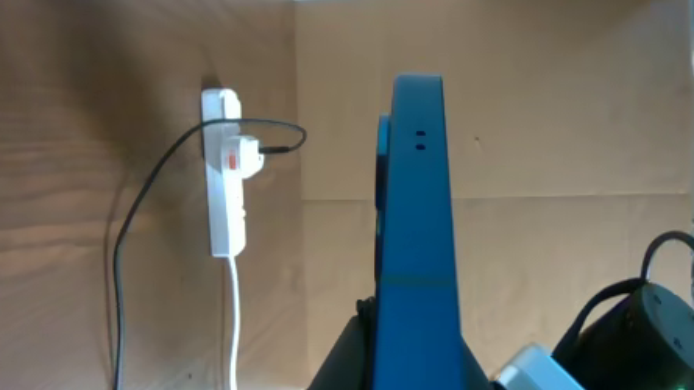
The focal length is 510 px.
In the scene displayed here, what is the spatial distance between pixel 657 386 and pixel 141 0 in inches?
20.23

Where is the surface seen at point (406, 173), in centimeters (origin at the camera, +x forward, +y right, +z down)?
(9.6, 1.2, -0.4)

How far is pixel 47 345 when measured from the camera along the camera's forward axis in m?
0.39

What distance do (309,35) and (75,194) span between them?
71.0cm

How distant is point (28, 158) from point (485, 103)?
0.79 m

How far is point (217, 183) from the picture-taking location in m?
0.64

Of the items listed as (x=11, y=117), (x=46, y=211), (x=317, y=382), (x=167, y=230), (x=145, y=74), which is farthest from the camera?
(x=167, y=230)

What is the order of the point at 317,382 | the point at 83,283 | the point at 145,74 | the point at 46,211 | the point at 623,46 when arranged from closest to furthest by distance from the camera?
1. the point at 317,382
2. the point at 46,211
3. the point at 83,283
4. the point at 145,74
5. the point at 623,46

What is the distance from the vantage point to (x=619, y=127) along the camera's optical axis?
0.92m

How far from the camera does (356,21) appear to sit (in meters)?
1.00

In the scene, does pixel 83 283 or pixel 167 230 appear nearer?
pixel 83 283

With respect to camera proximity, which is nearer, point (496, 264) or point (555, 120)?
point (555, 120)

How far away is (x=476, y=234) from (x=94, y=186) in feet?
2.44

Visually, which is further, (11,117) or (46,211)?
(46,211)

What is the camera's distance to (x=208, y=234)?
0.64 metres

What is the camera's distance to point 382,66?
1005mm

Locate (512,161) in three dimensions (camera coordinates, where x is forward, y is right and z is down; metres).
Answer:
(0.973, 0.328, -0.066)

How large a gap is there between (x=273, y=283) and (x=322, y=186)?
25.5 cm

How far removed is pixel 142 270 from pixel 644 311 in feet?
1.41

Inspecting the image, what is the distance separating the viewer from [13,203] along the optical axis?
35.6 centimetres

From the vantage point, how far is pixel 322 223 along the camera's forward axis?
3.562ft

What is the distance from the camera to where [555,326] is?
1.00 m

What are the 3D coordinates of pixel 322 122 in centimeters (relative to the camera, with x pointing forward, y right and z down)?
(105.2, -4.9, -15.0)
